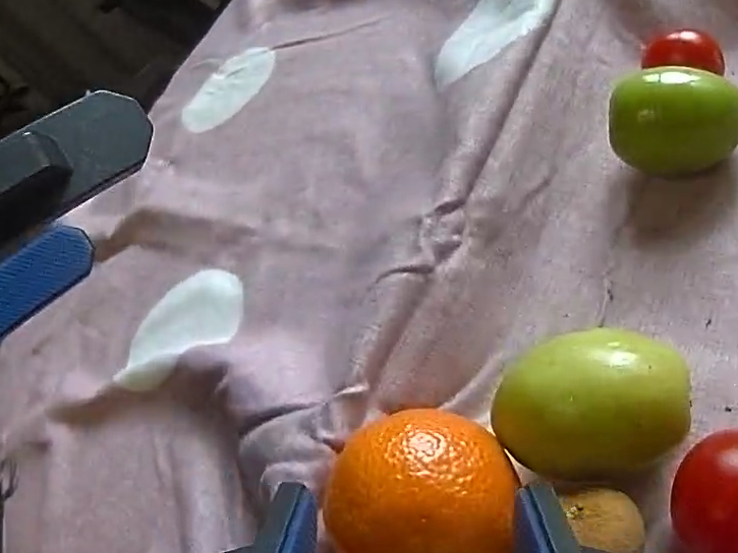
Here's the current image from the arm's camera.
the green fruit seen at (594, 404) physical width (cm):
4
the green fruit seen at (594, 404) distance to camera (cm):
13
